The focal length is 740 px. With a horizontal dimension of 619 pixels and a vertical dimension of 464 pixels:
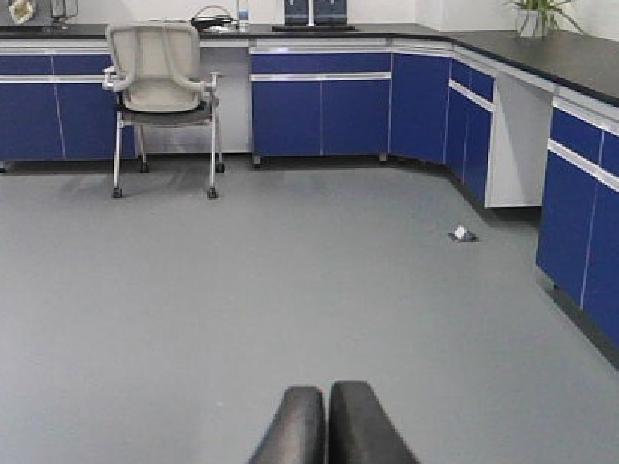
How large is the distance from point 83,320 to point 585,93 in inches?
67.80

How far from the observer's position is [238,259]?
2.942 metres

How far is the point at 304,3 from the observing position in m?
4.581

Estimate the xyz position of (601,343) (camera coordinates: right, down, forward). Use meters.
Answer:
(0.896, 0.341, 2.251)

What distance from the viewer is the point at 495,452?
174.2 cm

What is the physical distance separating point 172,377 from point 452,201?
196.9 cm

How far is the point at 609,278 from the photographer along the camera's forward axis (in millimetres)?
2092

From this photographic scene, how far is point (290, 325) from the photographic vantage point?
7.856 ft

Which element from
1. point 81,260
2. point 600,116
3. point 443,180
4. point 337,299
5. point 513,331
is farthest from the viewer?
point 443,180

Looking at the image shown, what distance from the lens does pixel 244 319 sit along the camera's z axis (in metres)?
2.436

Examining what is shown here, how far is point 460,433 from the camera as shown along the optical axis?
181.7 cm

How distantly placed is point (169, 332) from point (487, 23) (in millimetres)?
2703

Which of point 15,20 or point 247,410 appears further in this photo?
point 15,20

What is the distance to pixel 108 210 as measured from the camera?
3577mm

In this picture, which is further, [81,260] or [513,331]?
[81,260]

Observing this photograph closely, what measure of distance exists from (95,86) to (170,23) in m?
0.781

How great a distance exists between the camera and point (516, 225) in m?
3.270

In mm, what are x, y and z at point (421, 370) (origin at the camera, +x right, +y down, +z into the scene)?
(322, 397, 2109)

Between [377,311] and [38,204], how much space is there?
6.595ft

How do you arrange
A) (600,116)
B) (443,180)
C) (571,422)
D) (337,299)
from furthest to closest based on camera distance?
(443,180)
(337,299)
(600,116)
(571,422)

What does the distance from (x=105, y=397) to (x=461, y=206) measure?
208.7 centimetres

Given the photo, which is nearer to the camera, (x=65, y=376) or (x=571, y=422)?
(x=571, y=422)

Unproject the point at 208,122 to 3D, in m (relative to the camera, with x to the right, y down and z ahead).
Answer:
(-0.515, -0.560, 3.795)
